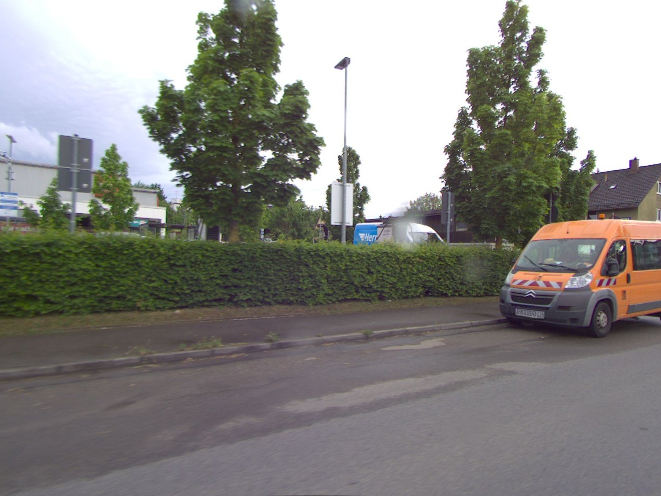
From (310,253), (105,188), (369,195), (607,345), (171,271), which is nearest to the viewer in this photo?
(607,345)

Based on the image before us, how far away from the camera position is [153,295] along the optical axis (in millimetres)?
8651

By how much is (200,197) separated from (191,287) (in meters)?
1.95

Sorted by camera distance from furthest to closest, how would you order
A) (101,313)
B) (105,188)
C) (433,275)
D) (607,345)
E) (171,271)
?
(105,188) → (433,275) → (171,271) → (101,313) → (607,345)

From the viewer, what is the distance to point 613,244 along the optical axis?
868 cm

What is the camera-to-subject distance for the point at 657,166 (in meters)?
42.5

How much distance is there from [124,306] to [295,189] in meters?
4.36

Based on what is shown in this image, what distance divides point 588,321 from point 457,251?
5.21 m

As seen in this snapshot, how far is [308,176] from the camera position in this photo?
9554 mm

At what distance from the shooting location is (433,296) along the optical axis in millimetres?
12595

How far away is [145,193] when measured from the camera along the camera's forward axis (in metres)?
40.4

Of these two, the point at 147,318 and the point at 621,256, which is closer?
the point at 147,318

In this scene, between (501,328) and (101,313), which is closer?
(101,313)

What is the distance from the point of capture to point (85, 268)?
7.80 meters

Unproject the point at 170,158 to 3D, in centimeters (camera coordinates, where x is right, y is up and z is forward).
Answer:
(-370, 199, 927)

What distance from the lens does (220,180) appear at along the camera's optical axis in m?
8.98

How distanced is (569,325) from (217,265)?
807 cm

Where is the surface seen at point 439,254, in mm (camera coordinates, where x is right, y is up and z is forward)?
(3396, -209, 12826)

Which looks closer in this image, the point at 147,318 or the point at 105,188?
the point at 147,318

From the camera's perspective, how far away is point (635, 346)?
7.32 meters

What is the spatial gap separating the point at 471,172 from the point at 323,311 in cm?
780

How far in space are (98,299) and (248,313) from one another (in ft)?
9.96

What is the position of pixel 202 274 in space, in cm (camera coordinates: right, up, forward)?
(-285, -57, 895)
